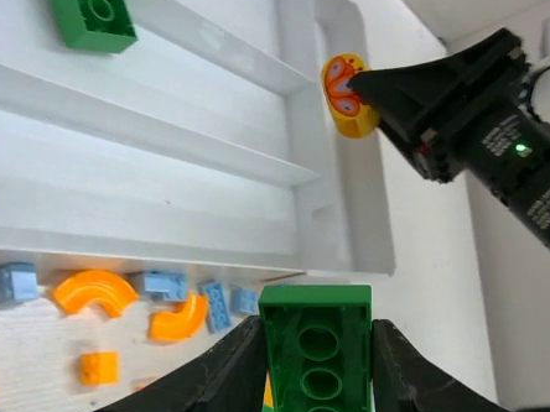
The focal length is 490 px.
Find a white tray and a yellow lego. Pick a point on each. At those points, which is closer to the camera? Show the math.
White tray: at (187, 147), depth: about 30.0 cm
Yellow lego: at (99, 366), depth: about 23.2 cm
Compare the depths: 23.2 < 30.0
Closer to the camera: yellow lego
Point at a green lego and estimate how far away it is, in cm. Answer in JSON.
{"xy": [316, 324], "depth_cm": 13.7}
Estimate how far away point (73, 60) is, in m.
0.257
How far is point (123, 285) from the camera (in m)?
0.255
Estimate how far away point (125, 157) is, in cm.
27.4
